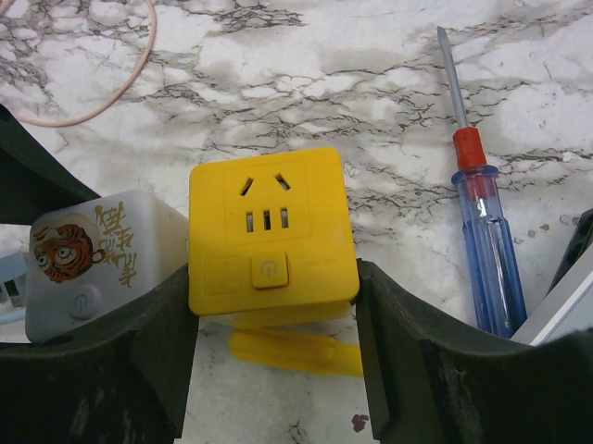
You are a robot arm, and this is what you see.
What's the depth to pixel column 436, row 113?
22.3 centimetres
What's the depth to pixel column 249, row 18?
26.6 centimetres
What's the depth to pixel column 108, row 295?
13.6 centimetres
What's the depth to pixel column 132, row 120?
26.0 centimetres
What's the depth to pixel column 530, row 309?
18.7 centimetres
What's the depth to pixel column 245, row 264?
12.5 centimetres
